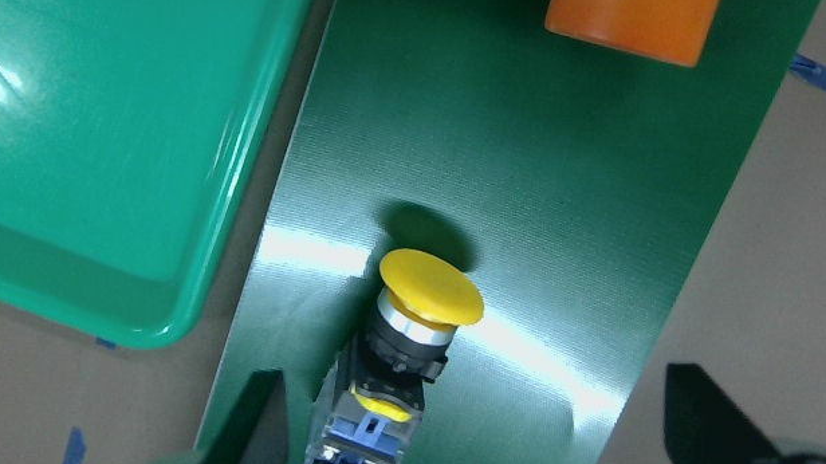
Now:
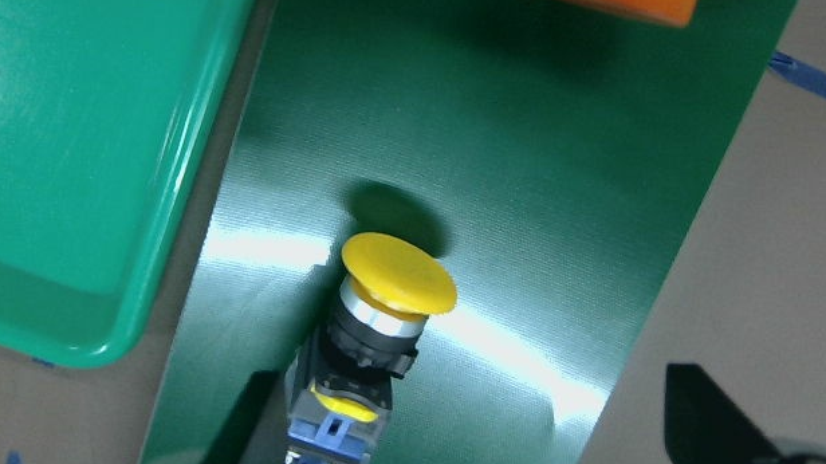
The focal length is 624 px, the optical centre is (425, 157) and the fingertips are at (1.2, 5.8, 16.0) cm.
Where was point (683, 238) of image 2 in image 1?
[695, 256]
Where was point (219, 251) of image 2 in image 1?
[268, 265]
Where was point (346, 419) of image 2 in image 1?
[383, 418]
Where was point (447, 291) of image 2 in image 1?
[475, 304]
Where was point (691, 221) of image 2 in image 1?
[702, 241]
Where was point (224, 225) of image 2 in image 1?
[275, 237]
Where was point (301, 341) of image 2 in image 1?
[340, 347]
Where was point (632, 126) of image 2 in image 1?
[648, 150]
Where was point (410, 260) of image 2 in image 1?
[441, 275]
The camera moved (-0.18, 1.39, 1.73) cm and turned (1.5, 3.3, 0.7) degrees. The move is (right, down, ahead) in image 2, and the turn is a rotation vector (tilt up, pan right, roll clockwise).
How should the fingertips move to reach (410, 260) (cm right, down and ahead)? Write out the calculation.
Match in image 1: (441, 275)
Lens distortion: small
With the camera's turn undone = (441, 275) rotated by (-1.5, -3.3, -0.7) degrees = (407, 292)
Shift in y = 292 − 260 = 32 px
Pixels from centre = 292 − 157 = 135 px
Depth = (focal length × move down − pixels from centre × move ahead) ÷ shift = (624 × 1.39 − 135 × 1.73) ÷ 32 = (867.36 − 233.55) ÷ 32 = 633.81 ÷ 32 = 19.8 cm
Right of the camera = (x − centre x) × depth ÷ focal length = (410 − 425) × 19.8 ÷ 624 = -0.5 cm
Down from the camera = (y − centre y) × depth ÷ focal length = (260 − 157) × 19.8 ÷ 624 = 3.3 cm
From the fingertips = (right, down, depth) − fingertips = (-0.5, 3.3, 19.8) − (1.2, 5.8, 16.0) = (-1.7, -2.5, 3.8) cm
Would closing now pinch that exact spot? no
